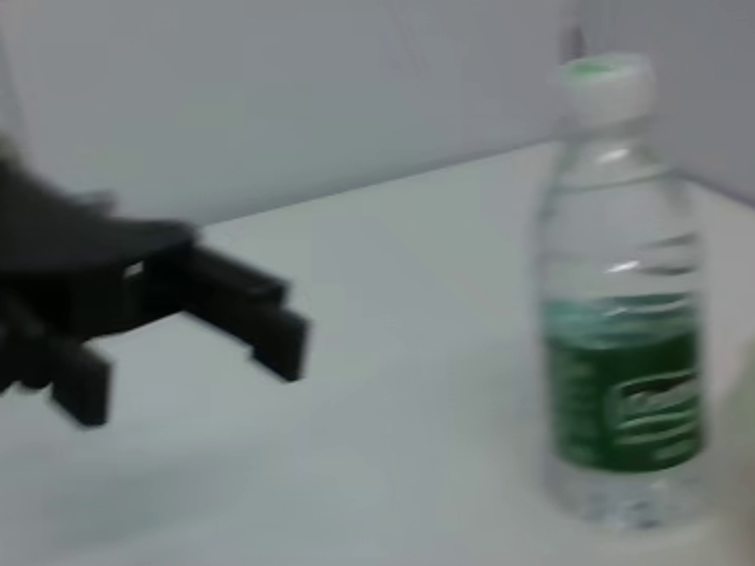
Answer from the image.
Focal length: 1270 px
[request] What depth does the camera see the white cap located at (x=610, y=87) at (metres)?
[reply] It's roughly 0.430 metres from the lens.
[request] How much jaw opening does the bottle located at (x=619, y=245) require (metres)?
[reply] Around 0.056 metres across.
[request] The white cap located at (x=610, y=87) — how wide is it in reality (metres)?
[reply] Best guess: 0.030 metres.
